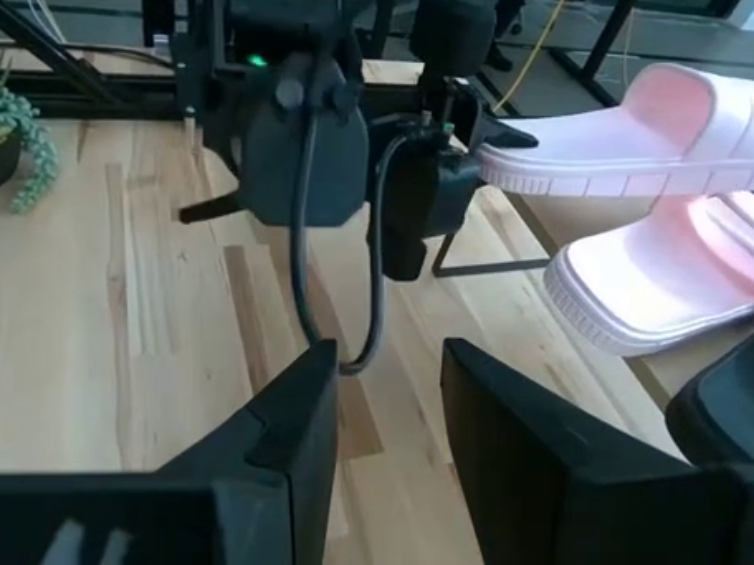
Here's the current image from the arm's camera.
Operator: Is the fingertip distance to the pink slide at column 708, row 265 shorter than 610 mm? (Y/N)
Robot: Y.
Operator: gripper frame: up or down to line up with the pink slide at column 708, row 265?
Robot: Down.
